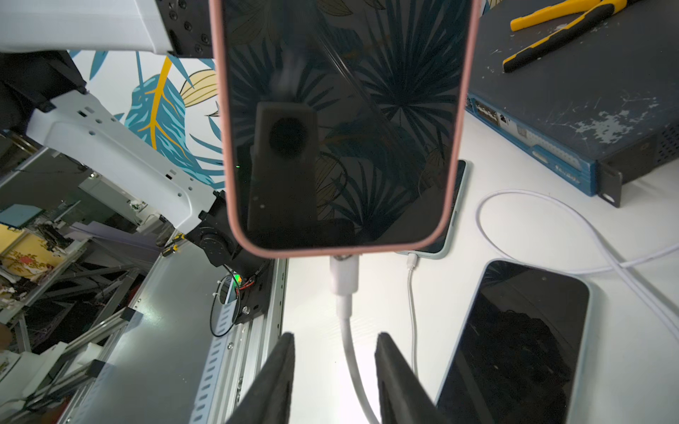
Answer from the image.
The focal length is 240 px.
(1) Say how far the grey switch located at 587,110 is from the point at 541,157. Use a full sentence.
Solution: The straight-line distance between the grey switch located at 587,110 and the point at 541,157 is 2 inches.
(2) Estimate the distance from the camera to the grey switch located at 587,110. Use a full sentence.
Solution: The distance between the lens and the grey switch located at 587,110 is 9 inches.
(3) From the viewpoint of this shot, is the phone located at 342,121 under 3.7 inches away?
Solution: yes
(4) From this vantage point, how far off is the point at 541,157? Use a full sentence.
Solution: Looking through the camera, the point at 541,157 is about 11 inches away.
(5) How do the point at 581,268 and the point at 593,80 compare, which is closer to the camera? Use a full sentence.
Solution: Between the point at 581,268 and the point at 593,80, the lens is nearest to the point at 581,268.
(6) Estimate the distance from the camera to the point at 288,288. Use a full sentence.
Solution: The point at 288,288 has a depth from the camera of 15 inches.
